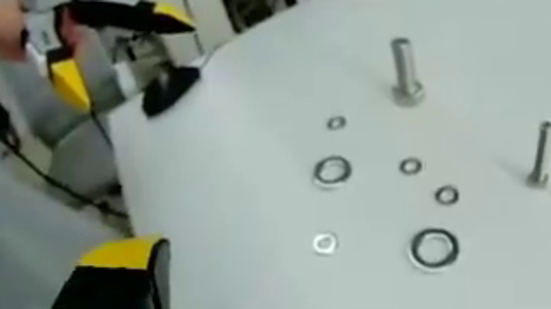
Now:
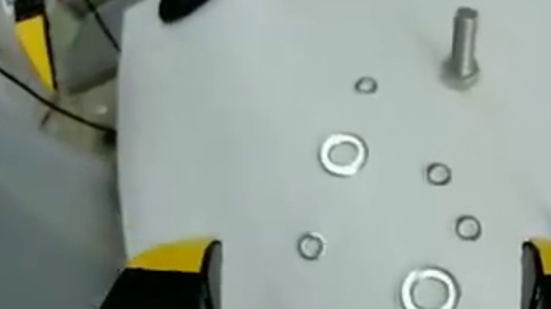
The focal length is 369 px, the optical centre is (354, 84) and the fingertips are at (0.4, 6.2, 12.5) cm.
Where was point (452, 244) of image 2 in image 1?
[437, 210]
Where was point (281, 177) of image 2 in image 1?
[285, 202]
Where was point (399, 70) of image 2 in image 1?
[359, 104]
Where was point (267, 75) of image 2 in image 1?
[252, 135]
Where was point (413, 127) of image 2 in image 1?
[382, 140]
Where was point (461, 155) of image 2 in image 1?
[427, 148]
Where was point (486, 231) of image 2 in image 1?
[461, 194]
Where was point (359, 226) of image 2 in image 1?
[359, 219]
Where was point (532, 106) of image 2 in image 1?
[474, 100]
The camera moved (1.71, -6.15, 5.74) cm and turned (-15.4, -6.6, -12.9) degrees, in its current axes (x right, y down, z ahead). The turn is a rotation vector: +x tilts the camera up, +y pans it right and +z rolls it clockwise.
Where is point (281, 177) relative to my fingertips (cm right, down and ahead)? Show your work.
Same point in image 1: (285, 202)
Lens distortion: small
Without the rotation = (285, 202) rotated by (15.4, 6.6, 12.9) degrees = (318, 86)
Disparity in y = 86 - 177 = -91 px
Pixels from centre = 86 - 84 = 2 px
Depth = (focal length * move down - pixels from centre * move ahead) / disparity = (369 * (-6.15) - 2 * 5.74) / (-91) = (-2269.35 - 11.48) / (-91) = -2280.83 / (-91) = 25.1 cm
Right of the camera ≈ -5.2 cm
Down from the camera ≈ 6.6 cm
From the fingertips = (right, down, depth) - fingertips = (-5.2, 6.6, 25.1) - (0.4, 6.2, 12.5) = (-5.6, 0.4, 12.6) cm
Between the fingers? no
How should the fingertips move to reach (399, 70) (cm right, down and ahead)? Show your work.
Same point in image 1: (359, 104)
Lens distortion: small
Without the rotation = (359, 104) rotated by (15.4, 6.6, 12.9) degrees = (409, 10)
Disparity in y = 10 - 70 = -60 px
Pixels from centre = 10 - 84 = -74 px
Depth = (focal length * move down - pixels from centre * move ahead) / disparity = (369 * (-6.15) - (-74) * 5.74) / (-60) = (-2269.35 - (-424.76)) / (-60) = -1844.59 / (-60) = 30.7 cm
Right of the camera = (x - centre x) * depth / focal length = (399 - 354) * 30.7 / 369 = 3.7 cm
Down from the camera = (y - centre y) * depth / focal length = (70 - 84) * 30.7 / 369 = -1.2 cm
From the fingertips = (right, down, depth) - fingertips = (3.7, -1.2, 30.7) - (0.4, 6.2, 12.5) = (3.3, -7.4, 18.2) cm
Between the fingers? no
